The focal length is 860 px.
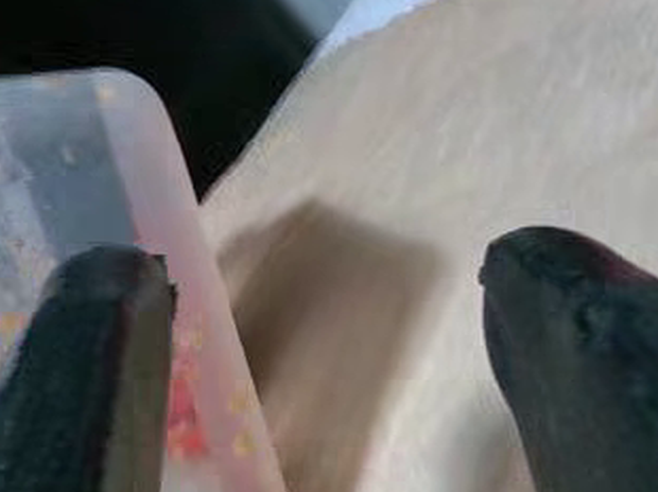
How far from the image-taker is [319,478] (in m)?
0.22

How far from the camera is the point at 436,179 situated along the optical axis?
30.1cm

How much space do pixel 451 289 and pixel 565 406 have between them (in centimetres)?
15.9

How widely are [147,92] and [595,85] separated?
142mm

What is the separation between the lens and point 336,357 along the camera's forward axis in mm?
255

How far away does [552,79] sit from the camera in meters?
0.30

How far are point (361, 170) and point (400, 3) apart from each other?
0.813ft

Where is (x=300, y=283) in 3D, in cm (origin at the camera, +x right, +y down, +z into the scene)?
(-1.1, 1.3, 31.2)

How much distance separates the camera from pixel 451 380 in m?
0.21

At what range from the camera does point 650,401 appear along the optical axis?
0.222 feet

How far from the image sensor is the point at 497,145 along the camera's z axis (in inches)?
11.32

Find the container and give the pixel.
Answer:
(13,255)

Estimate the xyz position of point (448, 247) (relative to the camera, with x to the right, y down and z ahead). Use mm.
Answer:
(35, 0, 257)

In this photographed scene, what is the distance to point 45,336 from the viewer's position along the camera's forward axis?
0.233ft
